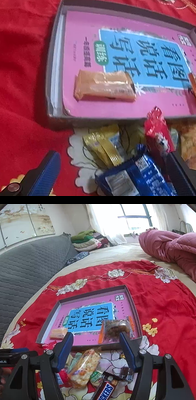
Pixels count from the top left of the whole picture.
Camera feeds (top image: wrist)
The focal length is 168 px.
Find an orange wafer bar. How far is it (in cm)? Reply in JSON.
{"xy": [104, 87], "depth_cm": 19.0}
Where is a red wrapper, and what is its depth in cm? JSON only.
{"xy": [158, 132], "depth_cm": 14.4}
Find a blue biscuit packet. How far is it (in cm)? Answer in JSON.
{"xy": [140, 189], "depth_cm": 14.0}
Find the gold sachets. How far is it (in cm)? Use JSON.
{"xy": [103, 143], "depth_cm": 17.2}
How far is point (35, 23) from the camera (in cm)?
21.8
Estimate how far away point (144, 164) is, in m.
0.148
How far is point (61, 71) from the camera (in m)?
0.200
